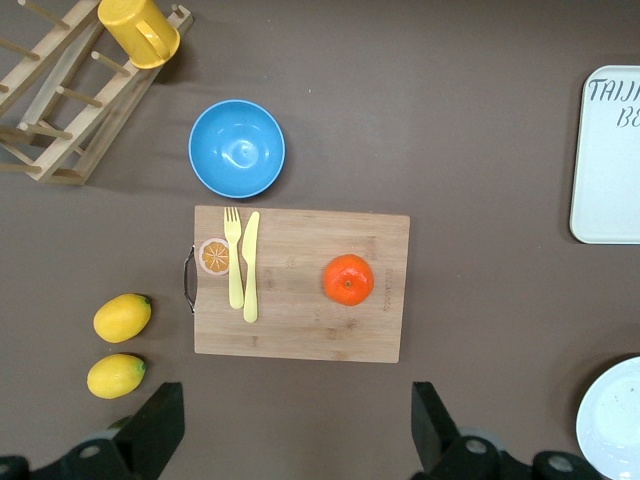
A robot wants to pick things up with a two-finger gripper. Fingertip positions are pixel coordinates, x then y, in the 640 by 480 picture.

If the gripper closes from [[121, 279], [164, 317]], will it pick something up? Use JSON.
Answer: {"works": false, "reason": "slips"}

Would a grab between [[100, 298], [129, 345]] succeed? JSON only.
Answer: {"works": true}

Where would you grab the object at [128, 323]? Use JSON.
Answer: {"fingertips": [[110, 293], [141, 338]]}

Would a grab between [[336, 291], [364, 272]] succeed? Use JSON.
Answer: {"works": false, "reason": "too_narrow"}

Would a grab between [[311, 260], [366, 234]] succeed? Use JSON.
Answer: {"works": false, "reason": "misses"}

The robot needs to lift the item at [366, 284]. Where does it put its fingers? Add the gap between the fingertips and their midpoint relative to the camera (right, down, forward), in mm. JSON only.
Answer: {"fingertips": [[319, 287], [377, 271]], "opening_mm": 90, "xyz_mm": [37, 52, 578]}

